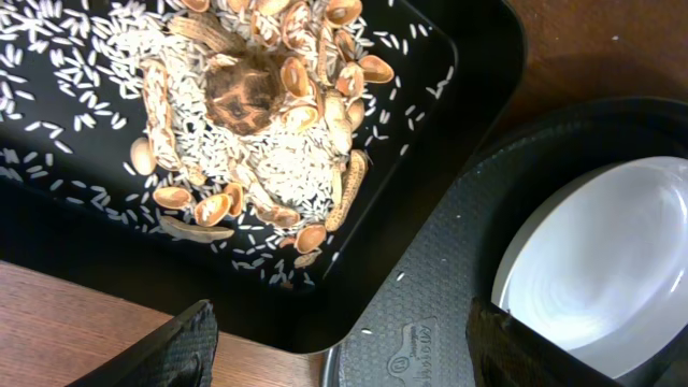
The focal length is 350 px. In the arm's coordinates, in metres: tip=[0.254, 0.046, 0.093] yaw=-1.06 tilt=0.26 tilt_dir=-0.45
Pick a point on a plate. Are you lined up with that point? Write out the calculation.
Plate: at (591, 284)
Spot straight below the gripper: (303, 202)
Gap right in the image ≈ 0.218 m
Gap up in the image ≈ -0.084 m
Image right, in the arm's axes = (cos(yaw), sin(yaw)) = (cos(-1.06), sin(-1.06)) = (0.489, -0.872)
Image up, in the arm's axes = (-sin(yaw), cos(yaw)) = (0.872, 0.489)
Move = gap right × image right + gap up × image up = 0.218 × (0.489, -0.872) + (-0.084) × (0.872, 0.489) = (0.033, -0.231) m
Goal = tip + move = (0.254, 0.046) + (0.033, -0.231) = (0.287, -0.185) m
Length of the move = √(0.033² + (-0.231)²) = 0.233 m
Lined up (within 0.02 m)? 0.233 ≥ 0.02, so no
